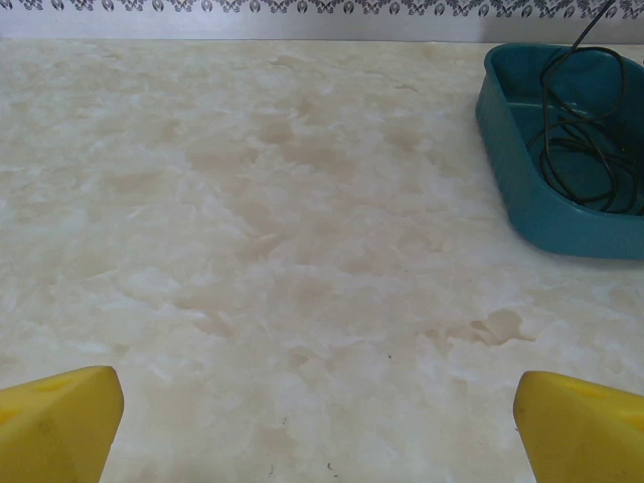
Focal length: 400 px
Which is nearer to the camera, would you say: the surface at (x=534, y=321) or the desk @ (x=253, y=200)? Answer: surface at (x=534, y=321)
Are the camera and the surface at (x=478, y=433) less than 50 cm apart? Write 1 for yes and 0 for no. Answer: 1
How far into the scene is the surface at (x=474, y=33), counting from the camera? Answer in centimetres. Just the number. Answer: 53.9
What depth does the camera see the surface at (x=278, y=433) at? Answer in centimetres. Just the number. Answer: 23.9
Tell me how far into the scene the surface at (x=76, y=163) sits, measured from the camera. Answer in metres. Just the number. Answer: 0.373
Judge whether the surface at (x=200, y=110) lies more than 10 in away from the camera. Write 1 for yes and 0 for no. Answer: 1
